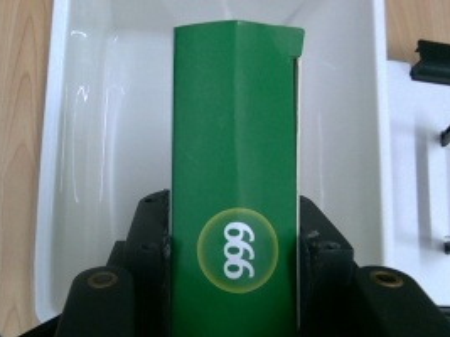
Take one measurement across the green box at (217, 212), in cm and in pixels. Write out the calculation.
Real size: about 2.8 cm
Edge pixels: (172, 212), (297, 213)
Size in pixels = sqrt((297 - 172)^2 + (213 - 212)^2) = 125 px
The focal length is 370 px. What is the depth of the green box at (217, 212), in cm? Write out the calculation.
Distance = focal length * real size / size in pixels = 370 * 2.8 / 125 = 8.3 cm
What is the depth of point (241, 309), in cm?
8.0
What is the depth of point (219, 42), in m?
0.084
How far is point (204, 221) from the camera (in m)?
0.082
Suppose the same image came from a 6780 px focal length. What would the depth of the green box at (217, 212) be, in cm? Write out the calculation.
Distance = focal length * real size / size in pixels = 6780 * 2.8 / 125 = 151.9 cm
